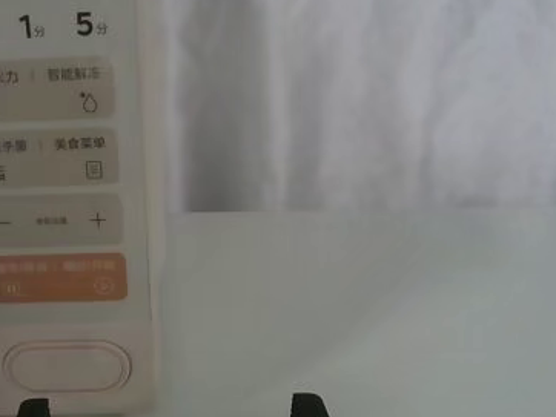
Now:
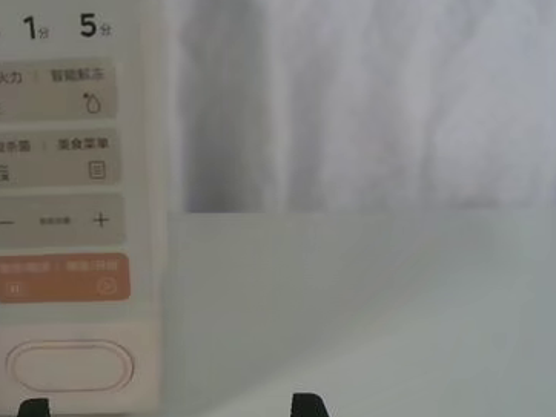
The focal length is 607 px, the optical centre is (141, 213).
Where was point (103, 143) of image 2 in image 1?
[100, 142]
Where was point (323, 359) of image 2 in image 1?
[321, 359]
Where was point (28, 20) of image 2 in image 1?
[24, 19]
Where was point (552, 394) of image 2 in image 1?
[550, 394]
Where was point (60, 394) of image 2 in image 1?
[59, 394]
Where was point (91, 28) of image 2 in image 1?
[87, 27]
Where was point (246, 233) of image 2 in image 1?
[245, 233]
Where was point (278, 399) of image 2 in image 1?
[276, 399]
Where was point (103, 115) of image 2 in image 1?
[100, 115]
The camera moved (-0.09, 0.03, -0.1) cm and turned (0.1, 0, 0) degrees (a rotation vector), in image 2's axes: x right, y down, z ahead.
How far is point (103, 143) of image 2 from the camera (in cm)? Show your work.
Same point in image 1: (100, 142)
Lens distortion: small
With the camera's turn undone = (100, 142) rotated by (-0.1, 0, 0) degrees = (100, 143)
Disparity in x = 100 − 103 = -3 px, too small to triangulate
Depth by eye ≈ 23.0 cm
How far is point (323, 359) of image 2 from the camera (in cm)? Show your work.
Same point in image 1: (321, 359)
Lens distortion: small
With the camera's turn undone = (321, 359) rotated by (-0.1, 0, 0) degrees = (321, 360)
Disparity in x = 321 − 323 = -2 px, too small to triangulate
Depth by eye ≈ 33.7 cm
